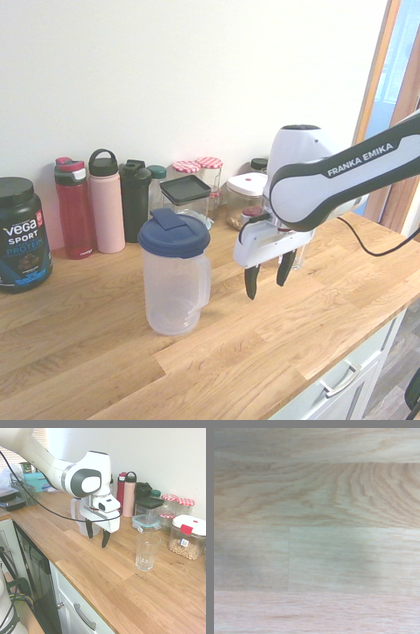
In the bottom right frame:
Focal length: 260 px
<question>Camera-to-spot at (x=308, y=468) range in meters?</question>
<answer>approx. 0.208 m</answer>
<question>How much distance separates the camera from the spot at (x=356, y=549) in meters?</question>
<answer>approx. 0.205 m</answer>
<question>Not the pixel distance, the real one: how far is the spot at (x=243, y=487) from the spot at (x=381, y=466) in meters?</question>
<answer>approx. 0.111 m</answer>
